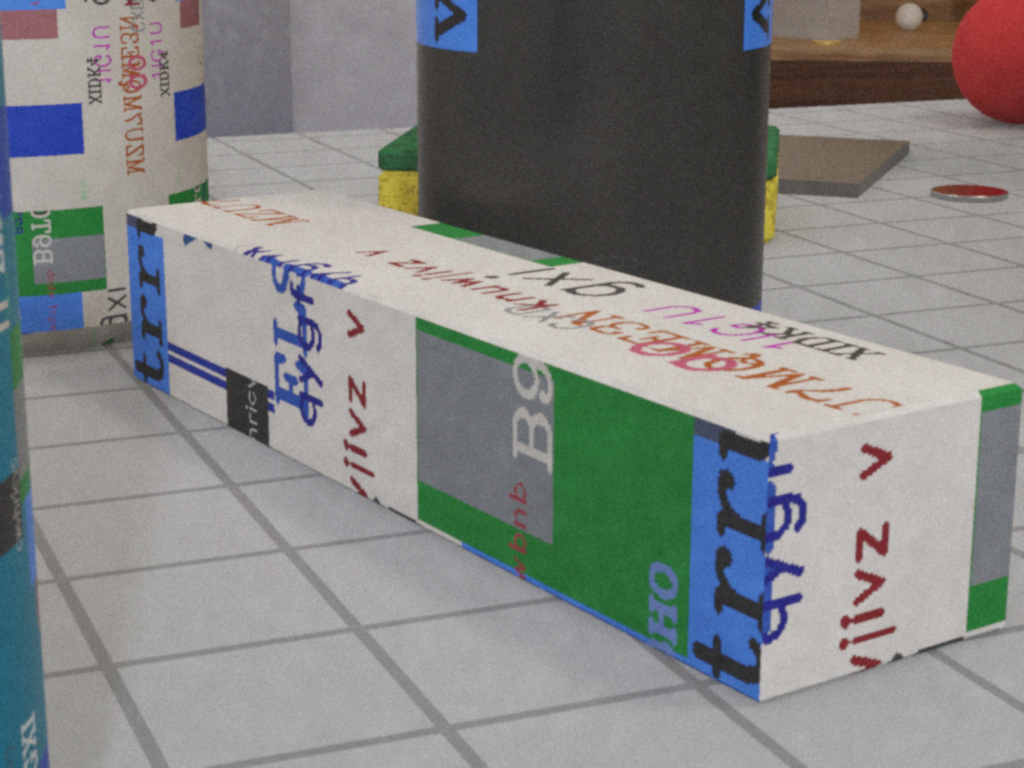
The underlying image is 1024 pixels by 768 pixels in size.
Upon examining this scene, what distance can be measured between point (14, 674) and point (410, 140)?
41.6 cm

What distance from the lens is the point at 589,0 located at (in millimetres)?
367

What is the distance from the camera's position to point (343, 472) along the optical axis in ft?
1.07

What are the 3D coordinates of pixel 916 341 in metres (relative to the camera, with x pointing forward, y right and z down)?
(0.432, 0.090, -0.010)

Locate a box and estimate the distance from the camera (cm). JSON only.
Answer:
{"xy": [597, 430], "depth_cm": 26.4}

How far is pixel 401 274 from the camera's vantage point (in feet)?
1.07

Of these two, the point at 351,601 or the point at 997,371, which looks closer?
the point at 351,601

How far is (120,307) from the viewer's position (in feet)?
1.38

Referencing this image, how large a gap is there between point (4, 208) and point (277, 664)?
0.11 meters

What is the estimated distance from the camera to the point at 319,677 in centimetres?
25.2

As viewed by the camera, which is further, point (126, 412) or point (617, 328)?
point (126, 412)

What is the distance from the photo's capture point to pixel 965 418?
0.25 m

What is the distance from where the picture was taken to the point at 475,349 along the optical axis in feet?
0.94

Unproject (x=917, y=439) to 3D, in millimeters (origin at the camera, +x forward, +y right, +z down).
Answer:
(249, 52, 7)

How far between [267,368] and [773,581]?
0.437 ft

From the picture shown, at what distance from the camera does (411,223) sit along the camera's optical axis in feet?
1.23

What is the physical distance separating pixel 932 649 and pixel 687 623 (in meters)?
0.04

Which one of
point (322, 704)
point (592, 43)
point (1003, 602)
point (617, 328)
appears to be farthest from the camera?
point (592, 43)
